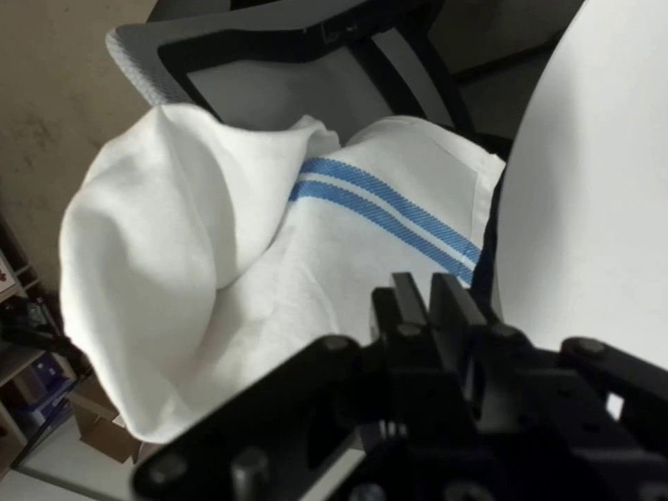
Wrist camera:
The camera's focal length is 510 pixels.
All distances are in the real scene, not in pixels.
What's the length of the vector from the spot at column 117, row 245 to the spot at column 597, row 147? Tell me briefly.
I get 0.429 m.
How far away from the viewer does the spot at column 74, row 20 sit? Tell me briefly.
I'd estimate 1.556 m.
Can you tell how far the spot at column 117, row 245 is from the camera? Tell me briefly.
I'd estimate 0.244 m.
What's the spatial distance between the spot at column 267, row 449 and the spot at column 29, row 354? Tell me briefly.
Somewhere around 2.832 m.
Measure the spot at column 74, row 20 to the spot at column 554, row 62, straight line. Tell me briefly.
They're about 1.574 m apart.
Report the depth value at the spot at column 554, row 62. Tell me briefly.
Around 0.458 m.
